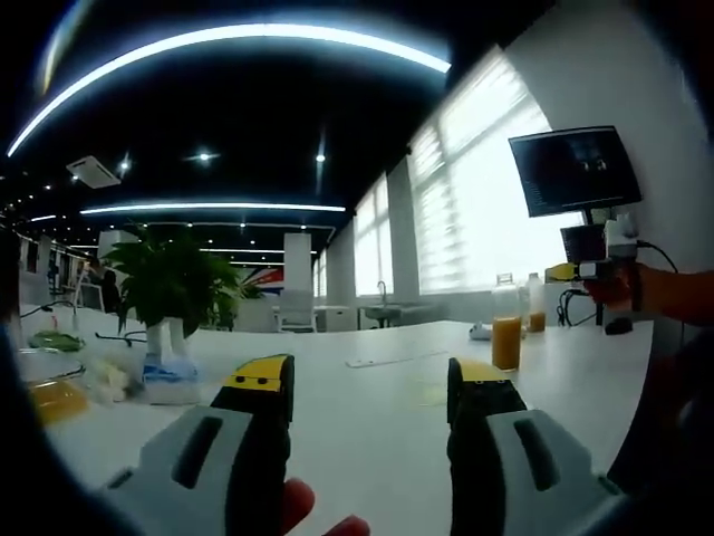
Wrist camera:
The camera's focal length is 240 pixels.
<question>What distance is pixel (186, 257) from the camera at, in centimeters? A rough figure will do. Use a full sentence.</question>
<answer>The range from the camera to pixel (186, 257) is 40 centimeters.</answer>
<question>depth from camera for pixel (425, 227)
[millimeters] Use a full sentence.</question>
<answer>The camera is separated from pixel (425, 227) by 2519 millimeters.</answer>
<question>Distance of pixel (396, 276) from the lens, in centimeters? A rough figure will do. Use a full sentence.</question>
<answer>In this image, the depth of pixel (396, 276) is roughly 311 centimeters.</answer>
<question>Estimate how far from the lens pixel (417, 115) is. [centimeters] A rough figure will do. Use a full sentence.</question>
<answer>In this image, the depth of pixel (417, 115) is roughly 256 centimeters.</answer>
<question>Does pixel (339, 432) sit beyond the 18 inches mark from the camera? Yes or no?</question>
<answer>No</answer>
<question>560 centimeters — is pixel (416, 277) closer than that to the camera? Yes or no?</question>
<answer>Yes</answer>
